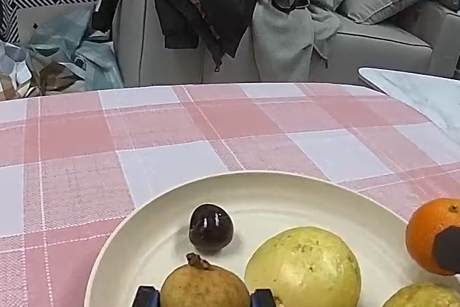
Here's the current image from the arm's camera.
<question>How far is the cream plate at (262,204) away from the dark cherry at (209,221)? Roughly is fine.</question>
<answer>About 0.05 meters apart.</answer>
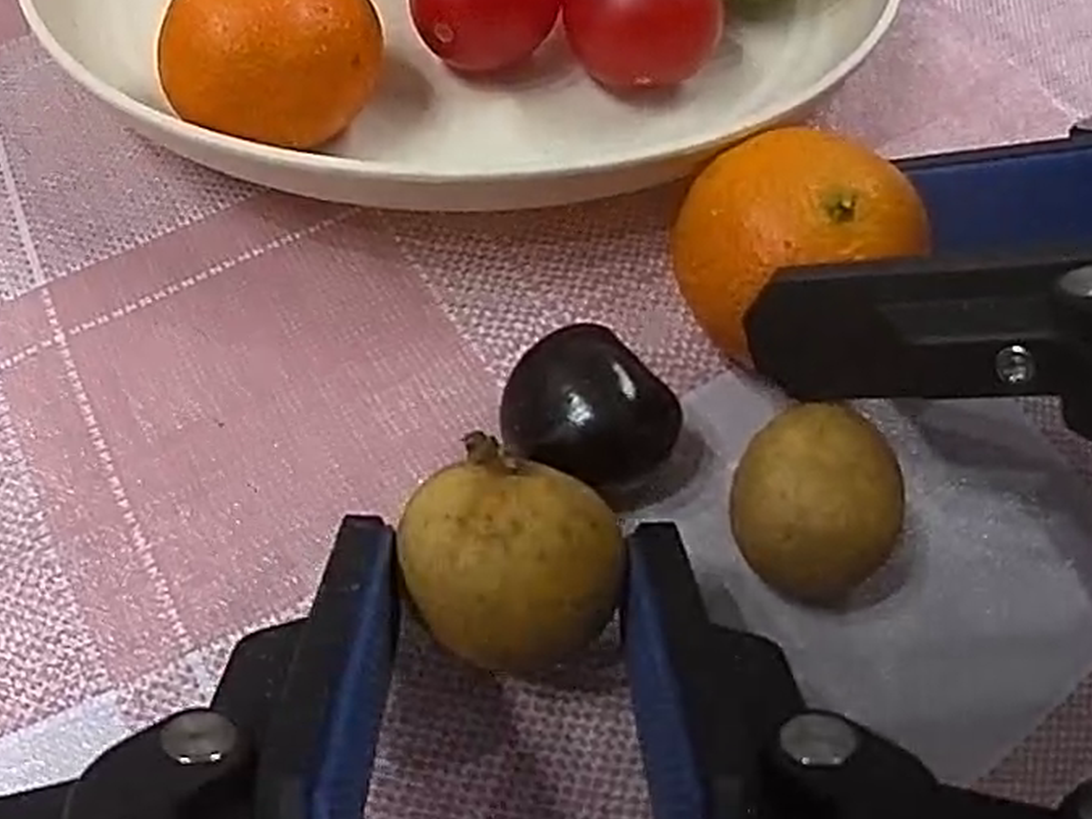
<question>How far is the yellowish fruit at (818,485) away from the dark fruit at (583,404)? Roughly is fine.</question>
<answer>About 0.03 meters apart.</answer>
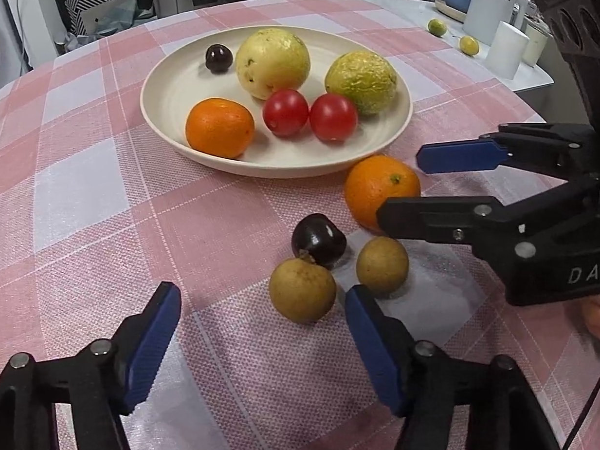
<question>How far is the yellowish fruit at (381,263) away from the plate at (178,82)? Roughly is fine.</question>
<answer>About 0.20 meters apart.</answer>
